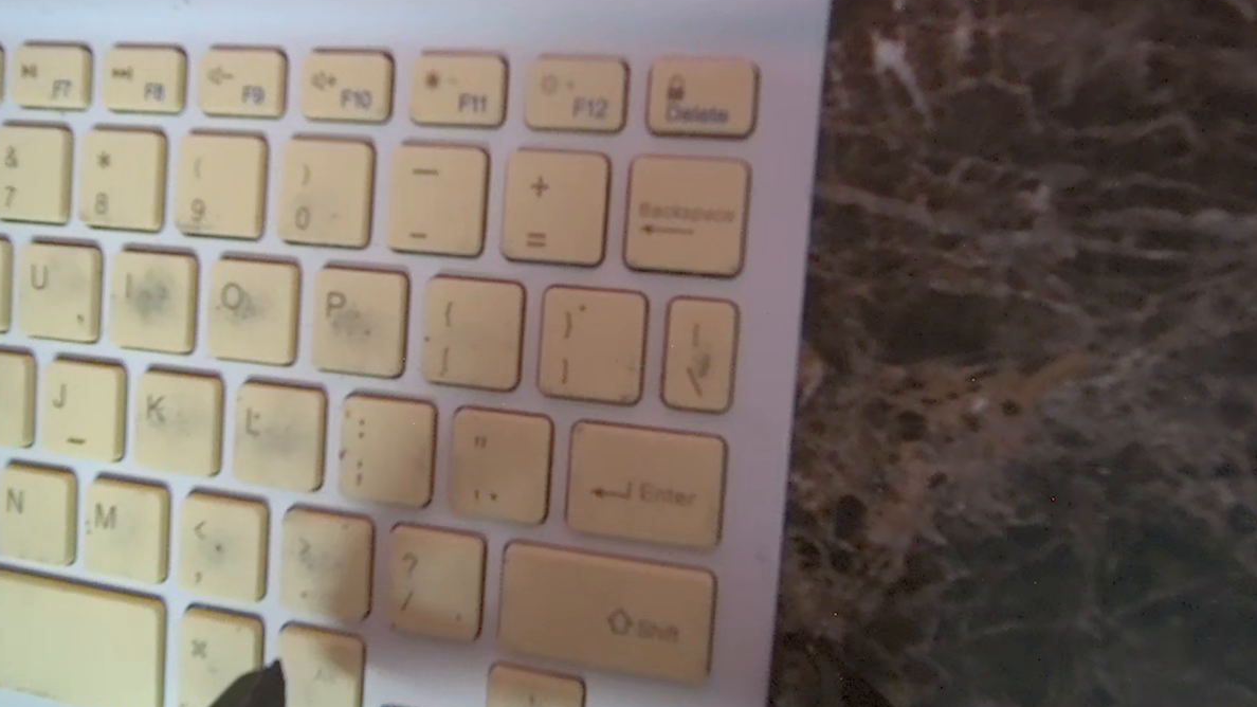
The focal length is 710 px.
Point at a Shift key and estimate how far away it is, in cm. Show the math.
Position in the image: (588, 609)
Opposite edges: (502, 597), (711, 628)
Apparent size = √((711 − 502)² + (628 − 597)²) = 211 px
Actual size ≈ 2.9 cm
Distance = focal length × actual size ÷ apparent size = 710 × 2.9 ÷ 211 = 9.8 cm
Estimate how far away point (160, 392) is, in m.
0.11
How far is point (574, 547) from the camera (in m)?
0.10
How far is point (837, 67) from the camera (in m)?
0.10
